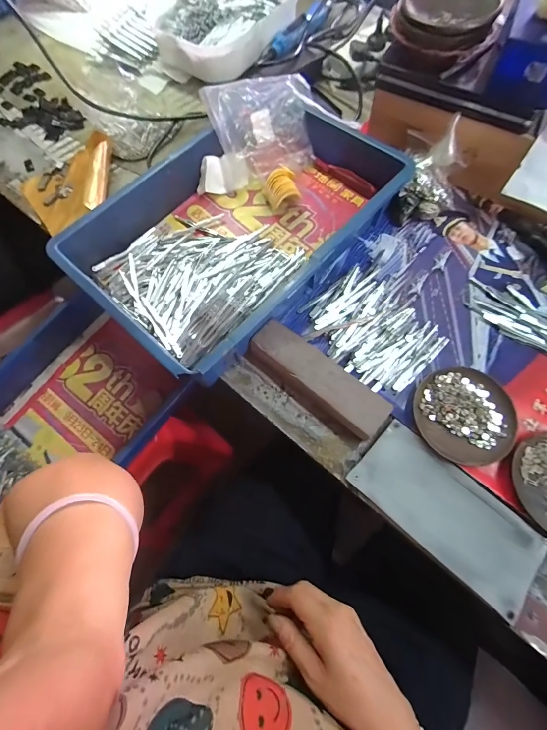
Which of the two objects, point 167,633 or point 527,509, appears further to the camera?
point 527,509

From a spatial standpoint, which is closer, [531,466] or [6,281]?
[531,466]

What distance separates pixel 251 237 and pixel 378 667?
0.519 m

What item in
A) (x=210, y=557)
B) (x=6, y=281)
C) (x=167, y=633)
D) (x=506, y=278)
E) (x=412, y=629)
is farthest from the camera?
(x=6, y=281)

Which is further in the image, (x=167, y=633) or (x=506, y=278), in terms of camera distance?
(x=506, y=278)

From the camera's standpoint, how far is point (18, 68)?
0.723 metres

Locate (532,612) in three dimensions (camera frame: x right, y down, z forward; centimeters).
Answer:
(25.8, 24.6, 33.2)

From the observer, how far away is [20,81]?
70.9cm

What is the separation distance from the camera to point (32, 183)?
1.944 feet

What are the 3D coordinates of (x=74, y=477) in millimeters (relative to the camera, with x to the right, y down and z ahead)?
(-150, 85, 251)

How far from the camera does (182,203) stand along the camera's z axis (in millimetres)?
536

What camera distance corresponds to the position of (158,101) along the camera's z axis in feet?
2.155

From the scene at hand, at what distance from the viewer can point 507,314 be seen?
1.485 ft

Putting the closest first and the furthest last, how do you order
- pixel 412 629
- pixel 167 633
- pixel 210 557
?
pixel 167 633, pixel 412 629, pixel 210 557

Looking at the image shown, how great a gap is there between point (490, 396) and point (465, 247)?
239mm

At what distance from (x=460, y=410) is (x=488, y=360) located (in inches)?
3.72

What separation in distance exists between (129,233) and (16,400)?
39.1 cm

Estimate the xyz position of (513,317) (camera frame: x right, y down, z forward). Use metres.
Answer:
(0.321, -0.064, 0.448)

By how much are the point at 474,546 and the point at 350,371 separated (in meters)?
0.235

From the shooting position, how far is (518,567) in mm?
350

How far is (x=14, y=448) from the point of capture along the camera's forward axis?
568 millimetres

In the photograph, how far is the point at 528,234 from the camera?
0.503 meters

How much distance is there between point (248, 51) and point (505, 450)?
2.615ft
